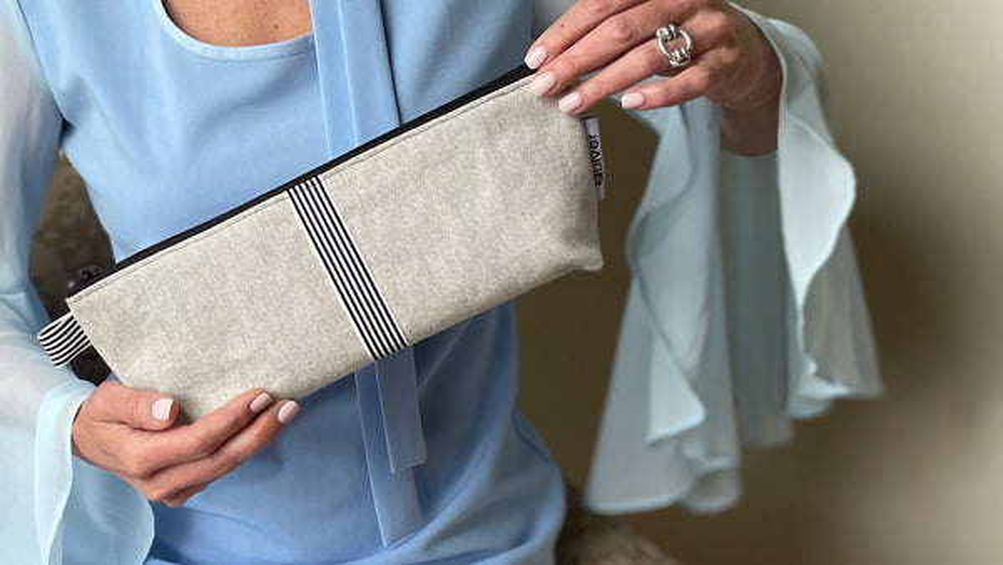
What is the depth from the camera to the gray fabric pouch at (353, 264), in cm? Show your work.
Edges: (56, 367), (573, 116)
True span parallel to the image plane: about 35.2 cm
Span in pixels = sqrt((573 - 56)^2 + (367 - 116)^2) = 575 px
Focal length: about 1290 px
Distance = focal length * true span / span in pixels = 1290 * 35.2 / 575 = 79.0 cm
